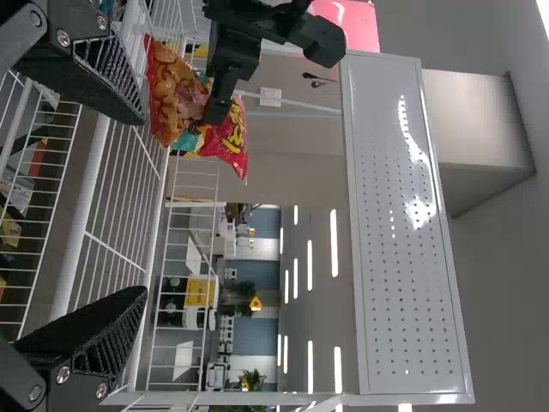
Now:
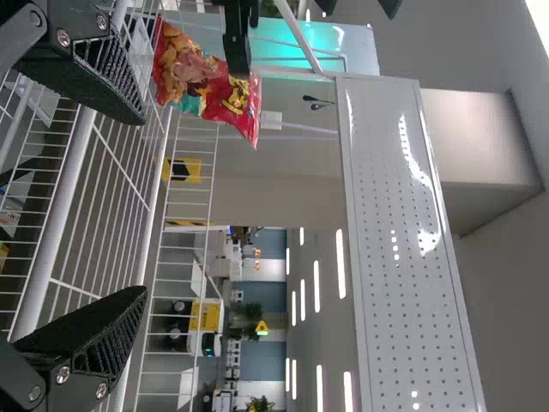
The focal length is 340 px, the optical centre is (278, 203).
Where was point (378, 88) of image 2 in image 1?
[380, 65]
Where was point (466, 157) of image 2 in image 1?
[462, 140]
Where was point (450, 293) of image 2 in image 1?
[443, 270]
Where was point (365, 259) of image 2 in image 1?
[365, 237]
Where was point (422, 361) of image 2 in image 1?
[415, 332]
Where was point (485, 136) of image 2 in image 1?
[483, 119]
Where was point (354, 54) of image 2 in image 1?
[355, 31]
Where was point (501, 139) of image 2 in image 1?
[498, 122]
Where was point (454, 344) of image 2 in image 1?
[445, 317]
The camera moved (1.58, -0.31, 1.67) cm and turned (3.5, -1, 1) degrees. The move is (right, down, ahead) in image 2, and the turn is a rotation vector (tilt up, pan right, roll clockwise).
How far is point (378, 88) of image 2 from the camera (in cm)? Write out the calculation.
In image 1: (380, 65)
Lens distortion: small
Corrected for the turn = (380, 65) rotated by (-3.5, 1, -1) degrees = (382, 86)
Parallax in x = 382 − 378 = 4 px, too small to triangulate
Depth ≈ 73.5 cm
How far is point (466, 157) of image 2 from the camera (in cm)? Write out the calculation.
In image 1: (462, 140)
Lens distortion: small
Corrected for the turn = (462, 140) rotated by (-3.5, 1, -1) degrees = (467, 158)
Parallax in x = 467 − 466 = 1 px, too small to triangulate
Depth ≈ 191.2 cm
